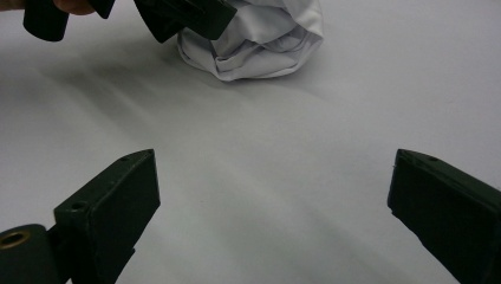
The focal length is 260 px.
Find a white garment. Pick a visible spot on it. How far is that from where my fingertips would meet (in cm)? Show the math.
Where the fingertips would meet: pixel (270, 156), depth ~ 11.2 cm
White garment: pixel (268, 42), depth ~ 18.3 cm
Forward = object depth - fingertip depth = 18.3 - 11.2 = 7.1 cm
Right of the fingertips ~ 0.5 cm
Down from the fingertips ~ -7.7 cm
Distance = sqrt(forward**2 + right**2 + down**2) = sqrt(7.1**2 + 0.5**2 + (-7.7)**2) = 10.5 cm
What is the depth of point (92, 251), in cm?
5.7
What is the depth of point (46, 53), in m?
0.230
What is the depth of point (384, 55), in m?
0.223
